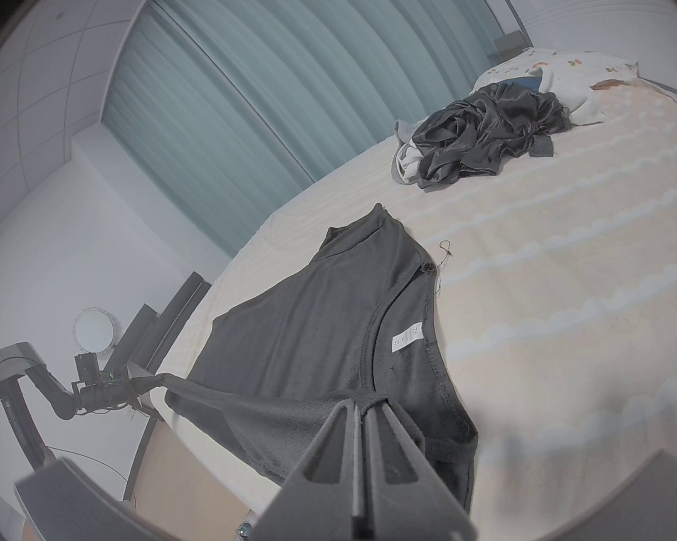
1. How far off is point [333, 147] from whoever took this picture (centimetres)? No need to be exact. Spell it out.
One hundred fifty-one centimetres.
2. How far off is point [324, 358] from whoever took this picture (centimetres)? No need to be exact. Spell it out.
Twenty-three centimetres.
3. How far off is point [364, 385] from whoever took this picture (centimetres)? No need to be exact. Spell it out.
Seventeen centimetres.
